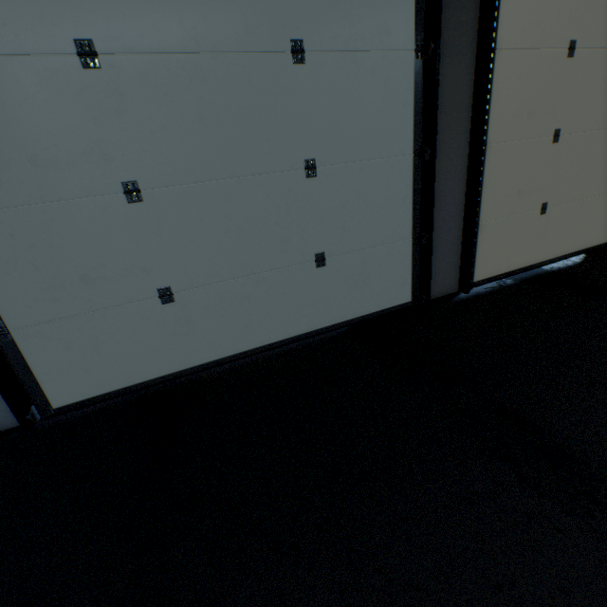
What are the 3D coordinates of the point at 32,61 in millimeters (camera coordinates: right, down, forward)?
(-1032, -924, 1157)

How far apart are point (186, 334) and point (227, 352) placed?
10.4 inches

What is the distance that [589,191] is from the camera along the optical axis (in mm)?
2574

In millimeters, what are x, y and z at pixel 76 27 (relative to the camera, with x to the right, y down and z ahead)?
(-876, -1063, 1171)

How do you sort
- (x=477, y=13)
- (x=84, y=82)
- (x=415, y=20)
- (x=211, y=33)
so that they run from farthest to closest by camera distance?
1. (x=477, y=13)
2. (x=415, y=20)
3. (x=211, y=33)
4. (x=84, y=82)

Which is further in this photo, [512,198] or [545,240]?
[545,240]

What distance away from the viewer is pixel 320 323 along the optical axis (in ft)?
6.62

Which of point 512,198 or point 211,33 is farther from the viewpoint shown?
point 512,198

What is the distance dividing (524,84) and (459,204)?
2.73ft

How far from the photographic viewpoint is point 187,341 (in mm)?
1730

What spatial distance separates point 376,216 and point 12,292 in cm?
191

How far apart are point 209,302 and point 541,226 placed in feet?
8.80

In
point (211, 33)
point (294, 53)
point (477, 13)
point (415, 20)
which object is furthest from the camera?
point (477, 13)

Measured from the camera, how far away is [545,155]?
2262 millimetres

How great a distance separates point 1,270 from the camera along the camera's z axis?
133cm

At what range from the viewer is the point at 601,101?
229 centimetres

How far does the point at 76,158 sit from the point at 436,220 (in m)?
2.07

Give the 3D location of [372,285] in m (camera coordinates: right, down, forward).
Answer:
(0.47, -0.12, 2.07)

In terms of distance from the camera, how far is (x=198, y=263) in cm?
161

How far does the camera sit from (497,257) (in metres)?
2.43

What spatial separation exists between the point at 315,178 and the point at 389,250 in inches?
27.6

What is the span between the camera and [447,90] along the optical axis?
1.84m
